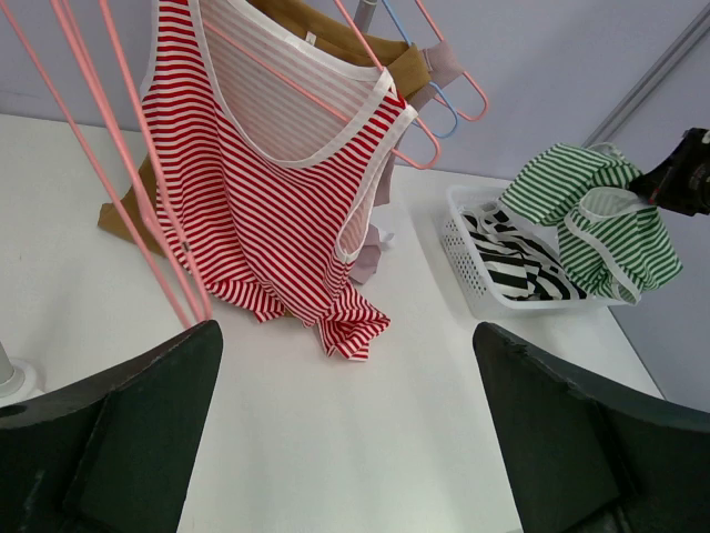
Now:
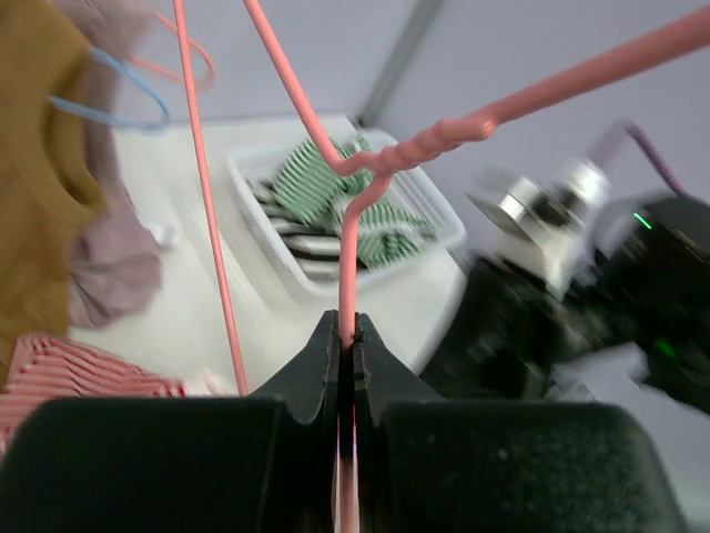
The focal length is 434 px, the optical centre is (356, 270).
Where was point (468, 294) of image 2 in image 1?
moved
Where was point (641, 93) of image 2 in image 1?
out of view
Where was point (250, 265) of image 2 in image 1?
[441, 277]
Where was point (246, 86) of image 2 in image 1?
[463, 142]
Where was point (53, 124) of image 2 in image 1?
hidden
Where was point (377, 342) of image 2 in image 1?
on the gripper
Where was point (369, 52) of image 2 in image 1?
[572, 132]
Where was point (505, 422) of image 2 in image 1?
on the gripper
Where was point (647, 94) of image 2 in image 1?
out of view
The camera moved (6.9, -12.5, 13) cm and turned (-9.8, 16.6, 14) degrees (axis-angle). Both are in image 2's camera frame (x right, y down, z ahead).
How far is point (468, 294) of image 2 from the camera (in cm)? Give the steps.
Match in image 1: it moved, so can't triangulate
Depth: about 28.5 cm
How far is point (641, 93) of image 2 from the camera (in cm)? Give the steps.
Match in image 1: out of view, so can't triangulate
Depth: about 62.7 cm
